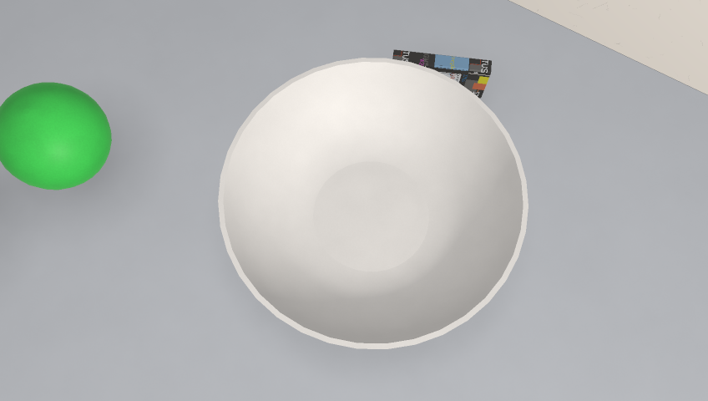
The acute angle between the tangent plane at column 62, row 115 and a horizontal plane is 35°.
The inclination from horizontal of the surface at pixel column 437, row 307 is 50°.
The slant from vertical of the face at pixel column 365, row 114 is 50°.
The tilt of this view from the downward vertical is 20°.
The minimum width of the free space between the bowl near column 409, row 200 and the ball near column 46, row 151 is 8.1 centimetres.
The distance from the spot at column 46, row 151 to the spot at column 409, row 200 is 22.0 centimetres.
